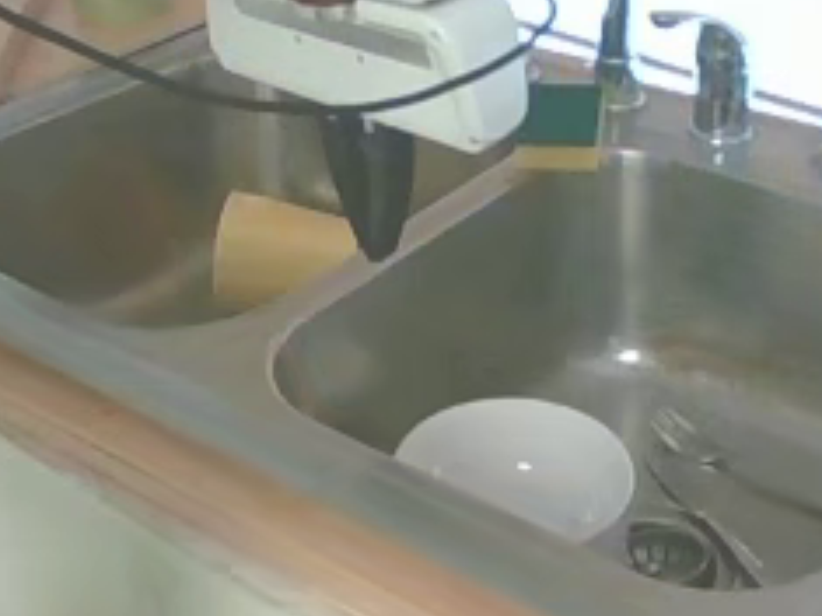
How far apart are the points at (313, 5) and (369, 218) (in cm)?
13.4
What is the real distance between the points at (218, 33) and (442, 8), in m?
0.179
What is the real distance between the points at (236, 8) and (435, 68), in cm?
14.7
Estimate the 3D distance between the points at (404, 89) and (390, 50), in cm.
2.0
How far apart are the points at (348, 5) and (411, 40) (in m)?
0.038
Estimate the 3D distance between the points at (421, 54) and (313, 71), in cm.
8.4
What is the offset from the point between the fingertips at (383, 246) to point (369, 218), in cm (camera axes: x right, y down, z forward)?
-0.5, -1.7, -2.2
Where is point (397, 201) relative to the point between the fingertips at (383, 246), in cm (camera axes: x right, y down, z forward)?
1.1, -2.7, -2.3
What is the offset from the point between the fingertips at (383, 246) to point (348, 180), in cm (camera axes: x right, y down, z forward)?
-1.6, -3.8, -2.4
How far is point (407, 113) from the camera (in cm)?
67.7
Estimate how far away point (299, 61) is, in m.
0.717
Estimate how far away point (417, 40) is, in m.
0.654
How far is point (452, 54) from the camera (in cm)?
63.1
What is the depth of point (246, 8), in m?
0.733
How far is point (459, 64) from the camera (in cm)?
63.3
